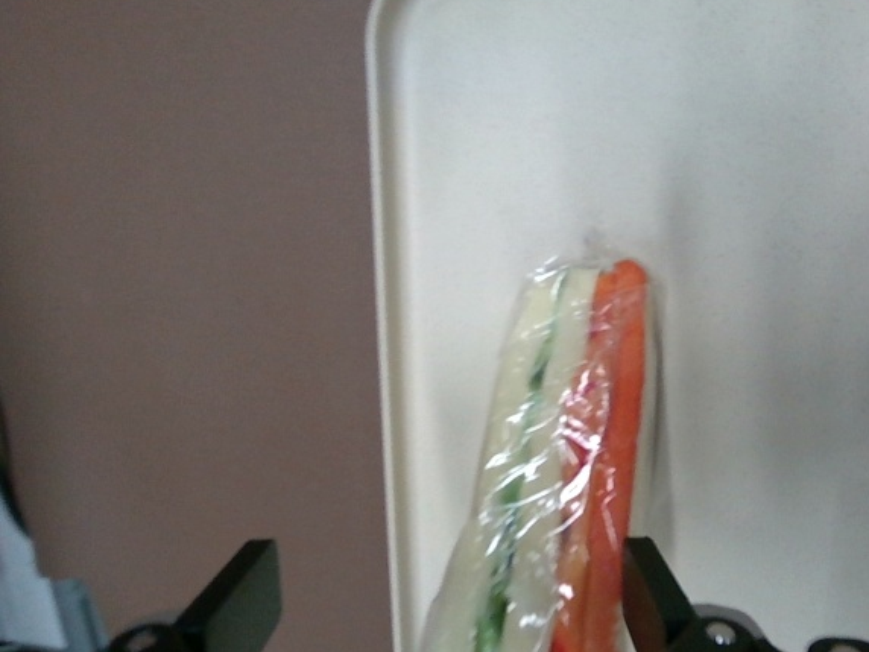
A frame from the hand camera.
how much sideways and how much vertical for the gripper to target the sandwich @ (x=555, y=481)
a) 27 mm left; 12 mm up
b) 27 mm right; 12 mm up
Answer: b
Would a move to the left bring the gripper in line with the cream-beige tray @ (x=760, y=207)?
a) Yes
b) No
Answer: b
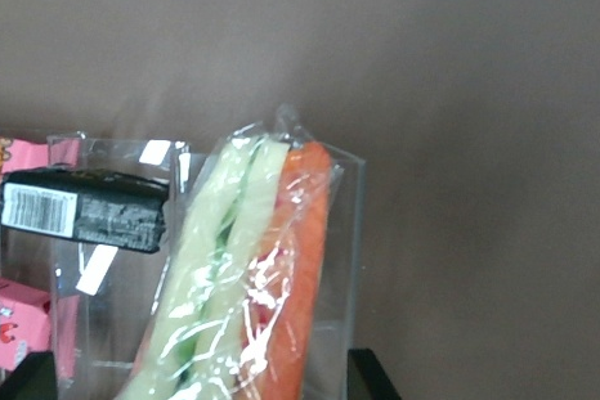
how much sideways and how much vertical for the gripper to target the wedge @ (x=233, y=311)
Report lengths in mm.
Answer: 9 mm right; 16 mm up
